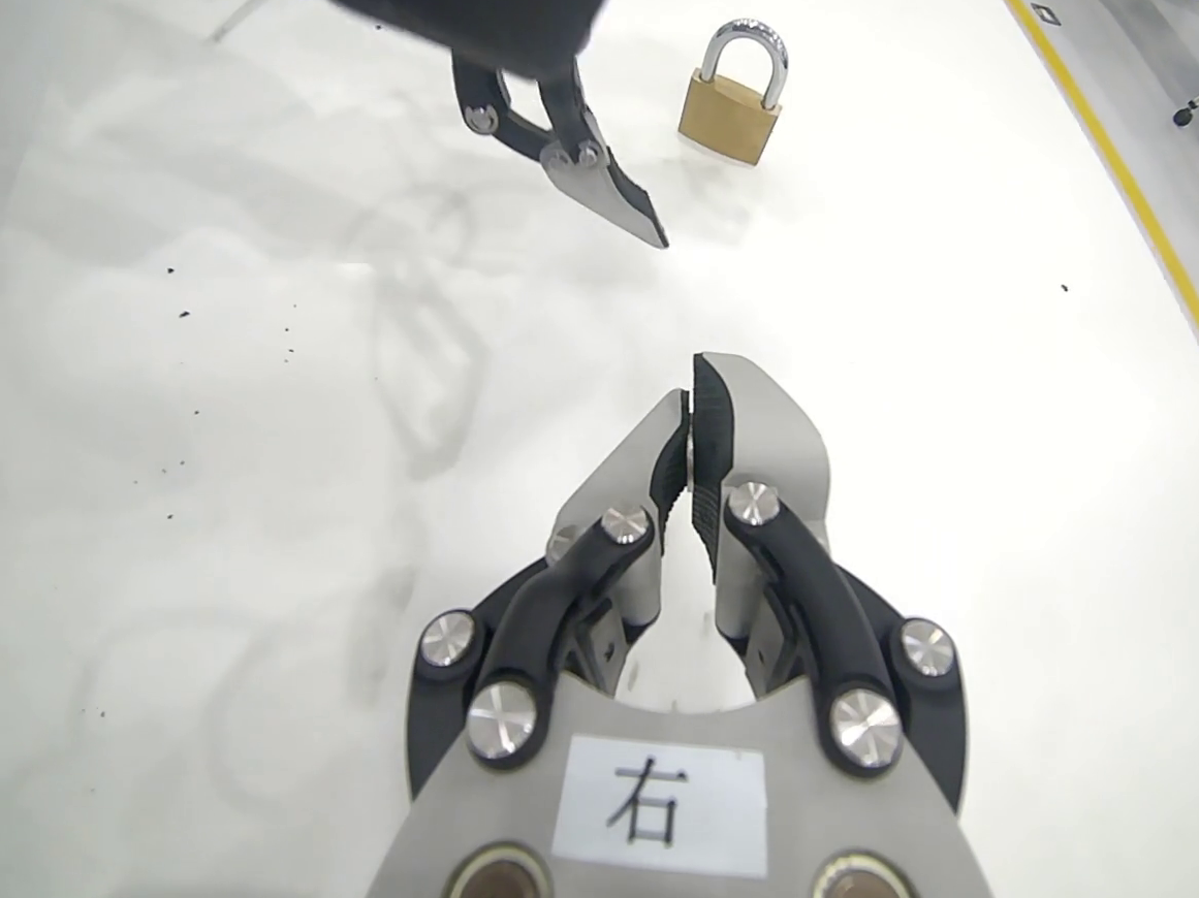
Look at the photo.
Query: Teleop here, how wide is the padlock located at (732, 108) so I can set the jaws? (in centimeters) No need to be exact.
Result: about 4 centimeters
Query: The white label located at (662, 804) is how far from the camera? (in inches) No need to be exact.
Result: about 2 inches
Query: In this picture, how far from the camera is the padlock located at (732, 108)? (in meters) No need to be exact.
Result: about 0.23 meters
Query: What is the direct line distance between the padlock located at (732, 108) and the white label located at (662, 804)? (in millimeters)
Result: about 253 millimeters
